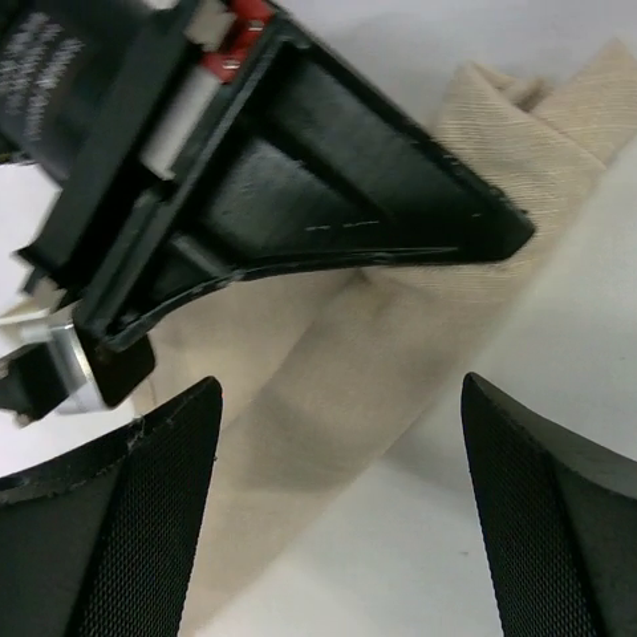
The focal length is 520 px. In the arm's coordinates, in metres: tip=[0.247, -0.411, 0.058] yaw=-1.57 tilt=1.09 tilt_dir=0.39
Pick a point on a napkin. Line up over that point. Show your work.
Napkin: at (349, 358)
Spot straight below the gripper: (391, 382)
Offset right in the picture ≈ -0.014 m
Offset up in the picture ≈ 0.008 m
Picture right, in the arm's axes = (cos(yaw), sin(yaw)) = (cos(-1.57), sin(-1.57)) = (0.001, -1.000)
Picture up, in the arm's axes = (-sin(yaw), cos(yaw)) = (1.000, 0.001)
Move = offset right × picture right + offset up × picture up = -0.014 × (0.001, -1.000) + 0.008 × (1.000, 0.001) = (0.008, 0.014) m
Goal = tip + move = (0.247, -0.411) + (0.008, 0.014) = (0.255, -0.397) m
Distance to move = √(0.008² + 0.014²) = 0.016 m
Lined up already (within 0.02 m)? 0.016 < 0.02, so yes
